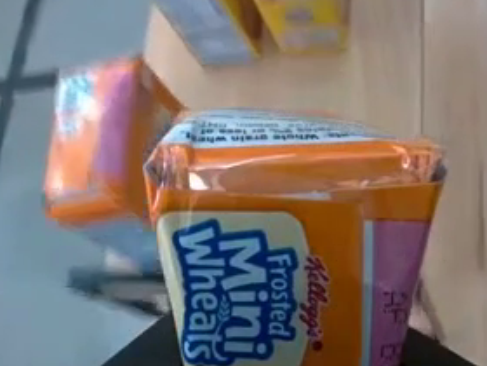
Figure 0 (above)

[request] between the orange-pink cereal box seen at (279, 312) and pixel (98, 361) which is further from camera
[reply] pixel (98, 361)
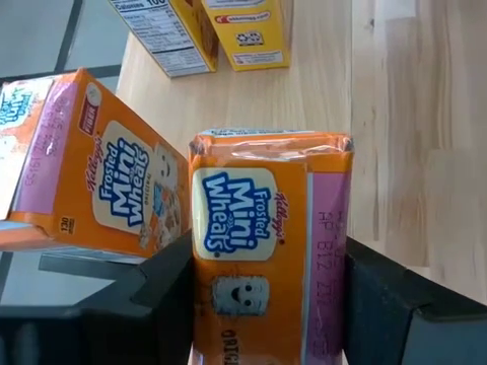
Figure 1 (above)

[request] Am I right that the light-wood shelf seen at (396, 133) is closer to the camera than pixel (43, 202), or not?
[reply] nope
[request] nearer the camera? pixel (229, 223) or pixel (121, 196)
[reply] pixel (229, 223)
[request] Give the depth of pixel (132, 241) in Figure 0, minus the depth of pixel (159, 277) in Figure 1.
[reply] 8 in
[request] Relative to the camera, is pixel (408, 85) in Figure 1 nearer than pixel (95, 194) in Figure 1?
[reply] nope
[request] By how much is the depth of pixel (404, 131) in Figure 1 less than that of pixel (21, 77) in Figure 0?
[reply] 68 in
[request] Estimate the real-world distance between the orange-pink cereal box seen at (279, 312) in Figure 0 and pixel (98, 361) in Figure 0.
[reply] approx. 61 in
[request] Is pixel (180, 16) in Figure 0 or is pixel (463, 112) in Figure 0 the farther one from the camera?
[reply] pixel (463, 112) in Figure 0
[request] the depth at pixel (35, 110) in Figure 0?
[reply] approx. 78 in
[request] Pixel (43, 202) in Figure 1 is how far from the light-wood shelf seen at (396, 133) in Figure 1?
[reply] approx. 14 in
